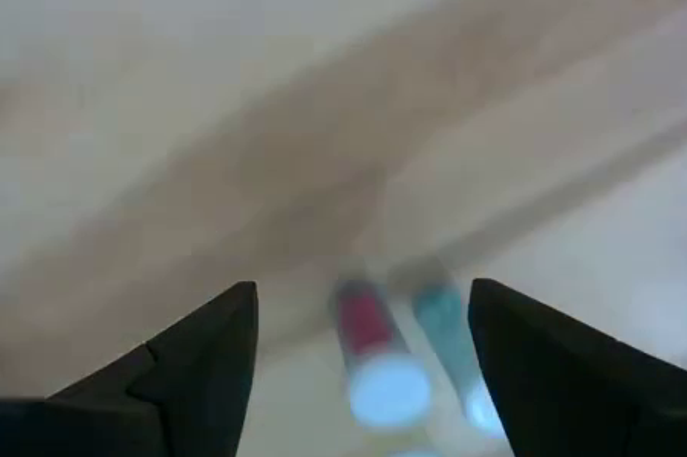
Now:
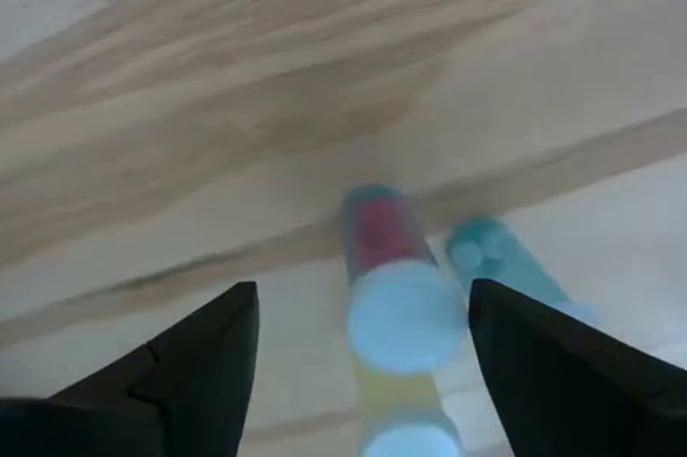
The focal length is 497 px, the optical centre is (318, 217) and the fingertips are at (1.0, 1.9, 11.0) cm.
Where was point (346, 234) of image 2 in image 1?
[338, 323]
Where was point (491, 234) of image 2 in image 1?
[446, 298]
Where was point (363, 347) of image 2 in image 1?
[362, 413]
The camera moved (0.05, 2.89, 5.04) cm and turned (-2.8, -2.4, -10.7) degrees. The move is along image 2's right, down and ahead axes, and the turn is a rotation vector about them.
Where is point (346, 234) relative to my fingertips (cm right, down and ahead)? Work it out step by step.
Same point in image 1: (338, 323)
Lens distortion: small
Without the rotation = (338, 323) rotated by (2.8, 2.4, 10.7) degrees = (341, 302)
Disparity in y = 302 - 234 = 68 px
Pixels from centre = 302 - 217 = 85 px
Depth = (focal length * move down - pixels from centre * move ahead) / disparity = (497 * 2.89 - 85 * 5.04) / 68 = (1436.33 - 428.4) / 68 = 1007.93 / 68 = 14.8 cm
Right of the camera = (x - centre x) * depth / focal length = (346 - 318) * 14.8 / 497 = 0.8 cm
Down from the camera = (y - centre y) * depth / focal length = (234 - 217) * 14.8 / 497 = 0.5 cm
From the fingertips = (right, down, depth) - fingertips = (0.8, 0.5, 14.8) - (1.0, 1.9, 11.0) = (-0.2, -1.4, 3.8) cm
Between the fingers? no
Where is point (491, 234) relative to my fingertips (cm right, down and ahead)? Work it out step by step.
Same point in image 1: (446, 298)
Lens distortion: small
Without the rotation = (446, 298) rotated by (2.8, 2.4, 10.7) degrees = (452, 298)
Disparity in y = 298 - 234 = 64 px
Pixels from centre = 298 - 217 = 81 px
Depth = (focal length * move down - pixels from centre * move ahead) / disparity = (497 * 2.89 - 81 * 5.04) / 64 = (1436.33 - 408.24) / 64 = 1028.09 / 64 = 16.1 cm
Right of the camera = (x - centre x) * depth / focal length = (491 - 318) * 16.1 / 497 = 5.6 cm
Down from the camera = (y - centre y) * depth / focal length = (234 - 217) * 16.1 / 497 = 0.6 cm
From the fingertips = (right, down, depth) - fingertips = (5.6, 0.6, 16.1) - (1.0, 1.9, 11.0) = (4.6, -1.3, 5.1) cm
Between the fingers? no
